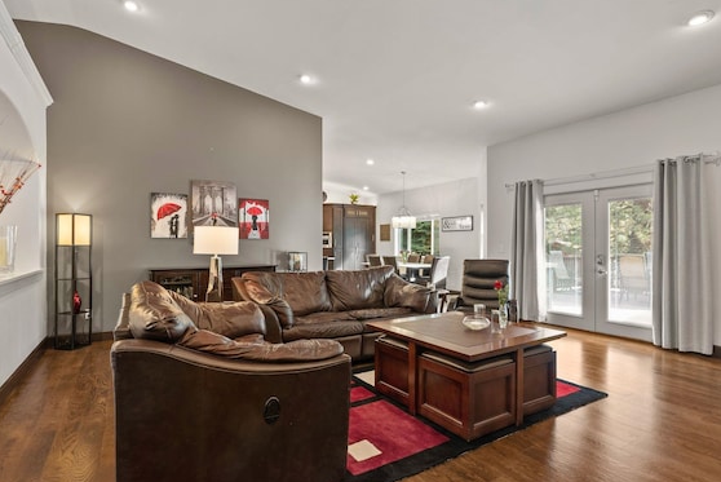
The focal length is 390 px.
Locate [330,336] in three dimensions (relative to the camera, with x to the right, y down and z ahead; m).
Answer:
(-0.30, 0.91, 3.67)

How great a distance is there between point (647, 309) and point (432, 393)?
3800 millimetres

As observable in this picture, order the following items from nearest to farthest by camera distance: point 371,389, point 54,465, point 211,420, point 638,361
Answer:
point 211,420 → point 54,465 → point 371,389 → point 638,361

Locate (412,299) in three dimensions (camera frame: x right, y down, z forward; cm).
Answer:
(58, 66, 442)

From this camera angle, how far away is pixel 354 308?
4479 millimetres

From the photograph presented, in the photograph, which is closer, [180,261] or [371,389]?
[371,389]

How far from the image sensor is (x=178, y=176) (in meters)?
5.29

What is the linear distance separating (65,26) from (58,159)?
1.61 m

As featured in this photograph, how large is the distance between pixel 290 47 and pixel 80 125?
9.07ft

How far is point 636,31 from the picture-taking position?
11.4 feet

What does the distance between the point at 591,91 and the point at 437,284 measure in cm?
493

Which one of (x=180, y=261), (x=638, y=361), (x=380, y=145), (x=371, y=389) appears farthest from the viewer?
(x=380, y=145)

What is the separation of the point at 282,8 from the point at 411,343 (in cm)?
332

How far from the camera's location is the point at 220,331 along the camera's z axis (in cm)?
290

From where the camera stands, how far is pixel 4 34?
2925 millimetres

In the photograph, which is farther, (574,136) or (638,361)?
(574,136)

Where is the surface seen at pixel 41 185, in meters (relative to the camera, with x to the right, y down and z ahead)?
(-3.62, -0.63, 4.24)

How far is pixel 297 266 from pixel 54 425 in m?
3.86

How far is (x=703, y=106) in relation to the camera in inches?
176

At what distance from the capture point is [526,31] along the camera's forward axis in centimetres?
362

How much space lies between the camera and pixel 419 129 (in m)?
6.37

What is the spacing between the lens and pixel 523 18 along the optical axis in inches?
136

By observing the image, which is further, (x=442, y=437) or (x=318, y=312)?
(x=318, y=312)
